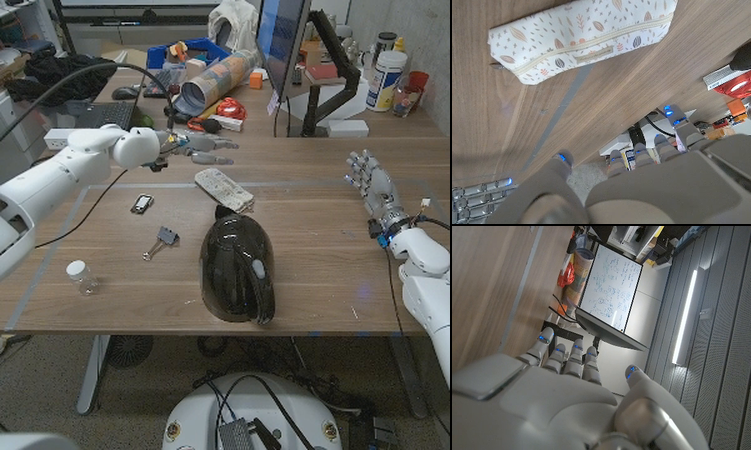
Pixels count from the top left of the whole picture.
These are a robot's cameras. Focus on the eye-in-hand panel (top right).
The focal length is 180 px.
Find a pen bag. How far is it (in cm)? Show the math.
Position in the image: (584, 33)
Edges: (499, 61), (677, 0)
Apparent span = sqrt((677 - 499)**2 + (61 - 0)**2) = 188 px
Actual span ~ 20.1 cm
Distance = focal length * actual span / apparent span = 180 * 20.1 / 188 = 19.2 cm
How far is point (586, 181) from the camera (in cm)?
106.7
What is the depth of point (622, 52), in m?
0.252
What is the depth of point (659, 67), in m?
0.331
